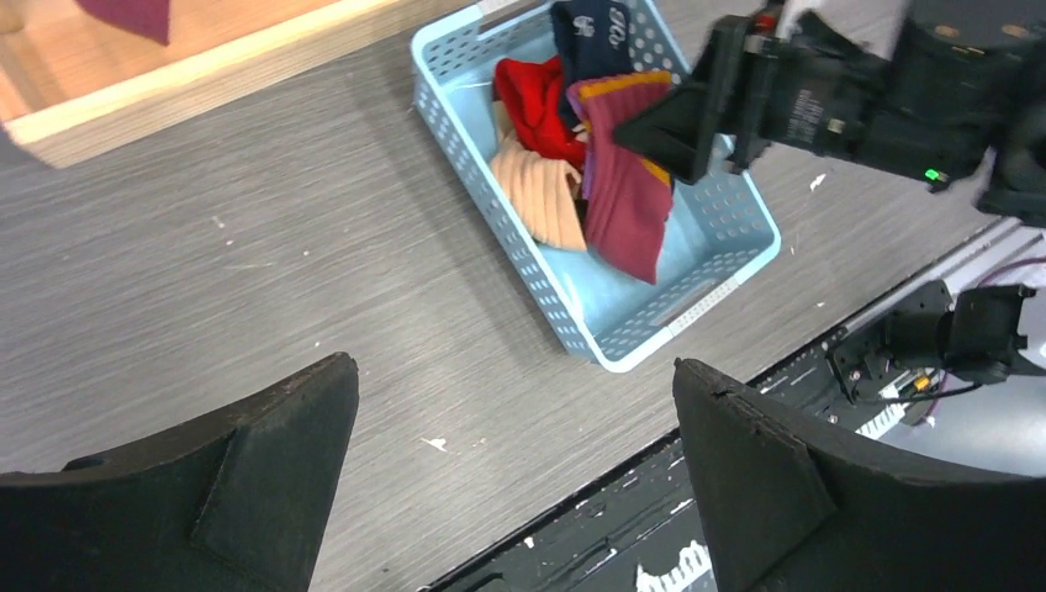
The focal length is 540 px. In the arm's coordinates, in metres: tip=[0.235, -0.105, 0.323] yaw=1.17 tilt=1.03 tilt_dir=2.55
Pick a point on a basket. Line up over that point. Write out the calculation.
Basket: pixel (616, 315)
Spot straight below the gripper: (406, 365)
Offset right in the image ≈ 0.191 m
Offset up in the image ≈ 0.047 m
Image right, in the arm's axes = (cos(yaw), sin(yaw)) = (cos(1.17), sin(1.17)) = (0.390, 0.921)
Image up, in the arm's axes = (-sin(yaw), cos(yaw)) = (-0.921, 0.390)
Move = offset right × image right + offset up × image up = 0.191 × (0.390, 0.921) + 0.047 × (-0.921, 0.390) = (0.031, 0.194) m
Goal = tip + move = (0.235, -0.105) + (0.031, 0.194) = (0.266, 0.089) m
Length of the move = √(0.031² + 0.194²) = 0.196 m
Lined up before the move (within 0.02 m)? 0.196 ≥ 0.02, so no
